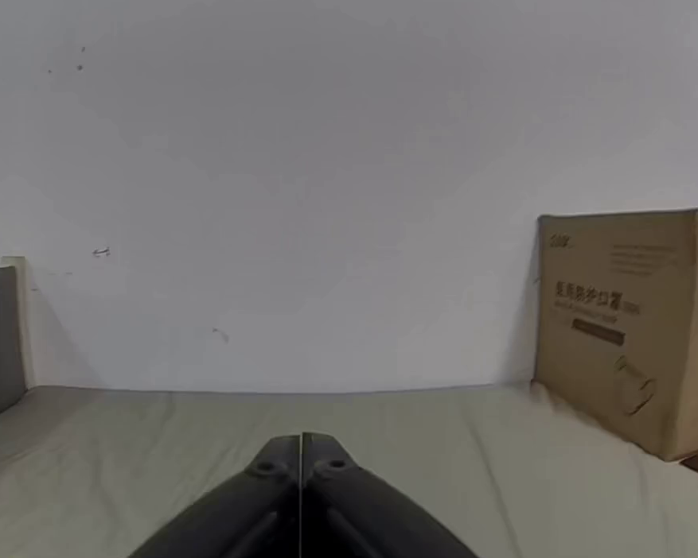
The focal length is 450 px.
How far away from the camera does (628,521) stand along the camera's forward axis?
1.839ft

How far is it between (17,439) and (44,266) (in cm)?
53.8

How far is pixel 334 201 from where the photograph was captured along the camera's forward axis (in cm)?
119.5

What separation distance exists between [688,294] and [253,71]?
3.804 ft

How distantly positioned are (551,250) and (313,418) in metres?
0.804

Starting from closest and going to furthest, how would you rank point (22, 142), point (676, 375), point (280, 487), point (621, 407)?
point (280, 487) → point (676, 375) → point (621, 407) → point (22, 142)

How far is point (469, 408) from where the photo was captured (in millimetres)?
1093

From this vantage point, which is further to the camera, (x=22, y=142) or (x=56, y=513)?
(x=22, y=142)

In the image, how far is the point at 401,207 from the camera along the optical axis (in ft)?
4.013

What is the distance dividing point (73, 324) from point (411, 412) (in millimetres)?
943

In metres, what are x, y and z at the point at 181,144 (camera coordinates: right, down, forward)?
(-0.443, -0.361, 1.118)

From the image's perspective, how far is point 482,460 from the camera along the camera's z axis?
0.810 meters

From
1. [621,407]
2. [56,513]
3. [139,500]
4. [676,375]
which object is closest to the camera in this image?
[56,513]

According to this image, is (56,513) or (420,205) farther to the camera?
(420,205)

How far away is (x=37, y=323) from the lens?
1095 millimetres

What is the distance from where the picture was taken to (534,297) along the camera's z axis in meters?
1.308

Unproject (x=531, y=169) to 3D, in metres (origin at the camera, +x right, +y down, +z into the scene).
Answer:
(0.551, -0.318, 1.269)

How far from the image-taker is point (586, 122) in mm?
1282

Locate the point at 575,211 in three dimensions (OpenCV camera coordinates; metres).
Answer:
(0.710, -0.202, 1.304)

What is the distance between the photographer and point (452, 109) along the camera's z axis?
1218mm

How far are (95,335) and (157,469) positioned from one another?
567 mm

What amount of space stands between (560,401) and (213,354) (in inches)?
37.03

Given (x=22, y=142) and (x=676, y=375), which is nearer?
(x=676, y=375)
